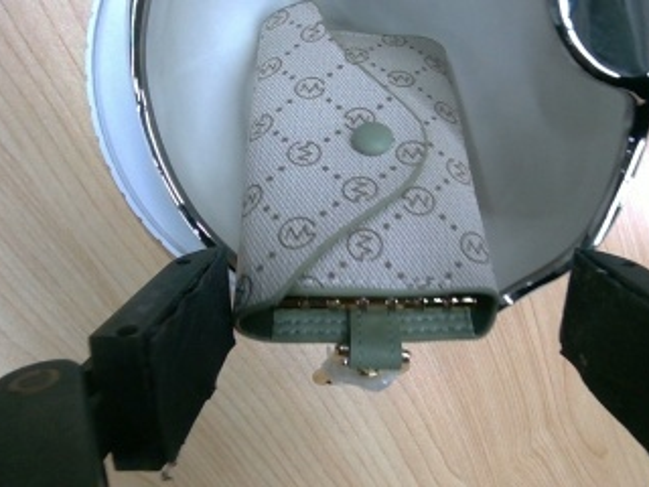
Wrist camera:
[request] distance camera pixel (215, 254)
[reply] Close to 8.8 cm.
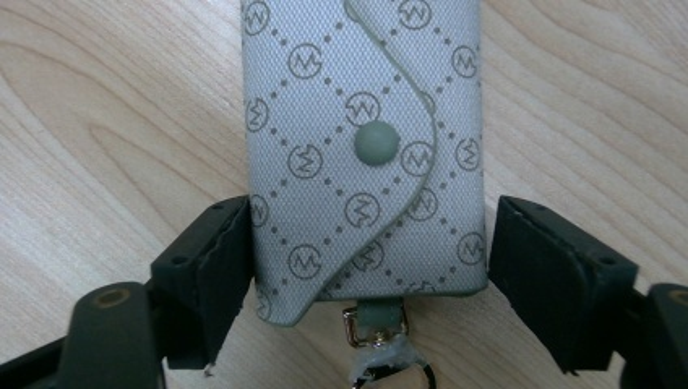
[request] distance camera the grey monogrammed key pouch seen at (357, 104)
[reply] Close to 7.4 cm.
